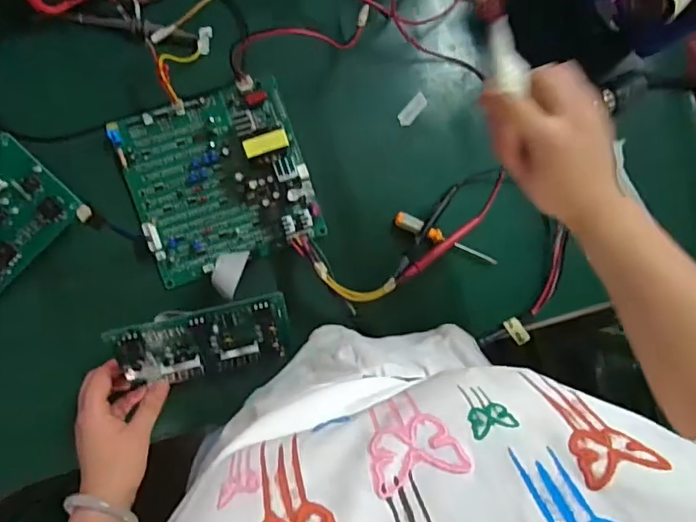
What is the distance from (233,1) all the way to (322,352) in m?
0.372

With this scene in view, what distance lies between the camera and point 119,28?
538 mm

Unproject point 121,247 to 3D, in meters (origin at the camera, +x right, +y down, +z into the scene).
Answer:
(-0.229, -0.014, 0.534)

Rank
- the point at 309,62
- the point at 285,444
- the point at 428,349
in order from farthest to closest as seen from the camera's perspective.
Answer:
1. the point at 309,62
2. the point at 428,349
3. the point at 285,444

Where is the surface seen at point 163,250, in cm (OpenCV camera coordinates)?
(-19.0, -1.1, 54.7)

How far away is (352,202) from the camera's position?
59.3 cm

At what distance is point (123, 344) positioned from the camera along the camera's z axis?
48.8 centimetres

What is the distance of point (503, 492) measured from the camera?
0.731ft

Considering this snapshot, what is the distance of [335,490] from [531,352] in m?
0.666

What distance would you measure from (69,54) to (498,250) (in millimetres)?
506

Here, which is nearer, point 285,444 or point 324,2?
point 285,444

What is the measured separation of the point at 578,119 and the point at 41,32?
1.656 ft

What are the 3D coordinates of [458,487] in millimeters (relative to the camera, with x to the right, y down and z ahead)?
(48, 98, 229)

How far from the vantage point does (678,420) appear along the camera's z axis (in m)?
0.387

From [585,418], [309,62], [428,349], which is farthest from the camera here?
[309,62]

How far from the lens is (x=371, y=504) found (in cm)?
23.0

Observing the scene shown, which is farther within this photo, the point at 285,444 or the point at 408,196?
the point at 408,196

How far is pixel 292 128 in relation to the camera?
572 millimetres

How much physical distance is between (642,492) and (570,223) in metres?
0.257

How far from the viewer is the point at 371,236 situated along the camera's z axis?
589 mm

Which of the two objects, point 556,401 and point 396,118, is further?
point 396,118

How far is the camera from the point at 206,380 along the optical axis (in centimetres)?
54.7

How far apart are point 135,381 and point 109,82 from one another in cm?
31.2
